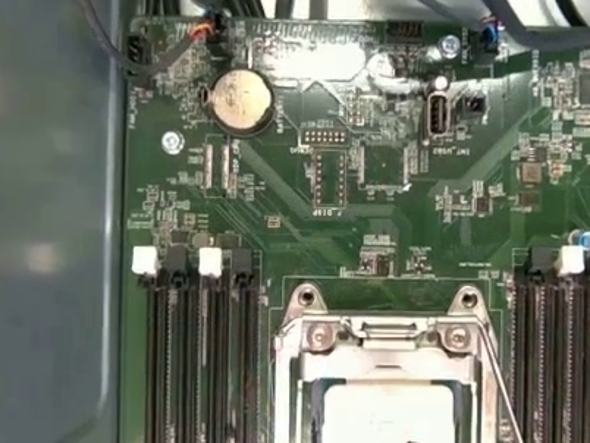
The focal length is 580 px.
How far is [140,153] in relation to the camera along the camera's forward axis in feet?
0.679

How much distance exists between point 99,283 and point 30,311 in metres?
0.042

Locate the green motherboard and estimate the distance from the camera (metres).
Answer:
[373,217], 0.200 metres

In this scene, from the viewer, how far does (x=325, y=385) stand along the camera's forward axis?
0.637ft

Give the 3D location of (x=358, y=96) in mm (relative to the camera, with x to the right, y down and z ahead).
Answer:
(22, -44, 203)

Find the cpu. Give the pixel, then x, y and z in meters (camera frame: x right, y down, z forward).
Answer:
[358,427], at (0.021, 0.068, 0.189)

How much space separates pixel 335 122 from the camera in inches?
7.99

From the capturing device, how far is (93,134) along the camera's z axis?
7.43 inches

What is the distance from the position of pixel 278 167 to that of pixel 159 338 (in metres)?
0.070

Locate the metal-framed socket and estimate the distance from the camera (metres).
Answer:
(304, 365), 0.193 metres

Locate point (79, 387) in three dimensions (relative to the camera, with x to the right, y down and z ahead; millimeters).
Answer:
(-64, 50, 179)

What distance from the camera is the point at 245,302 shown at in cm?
19.8

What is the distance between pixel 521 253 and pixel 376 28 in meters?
0.094

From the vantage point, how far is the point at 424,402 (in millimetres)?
188

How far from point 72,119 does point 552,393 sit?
0.176 m

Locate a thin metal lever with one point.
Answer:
(514, 429)

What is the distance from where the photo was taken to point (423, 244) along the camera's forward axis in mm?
199

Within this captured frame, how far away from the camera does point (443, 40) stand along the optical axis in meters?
0.201
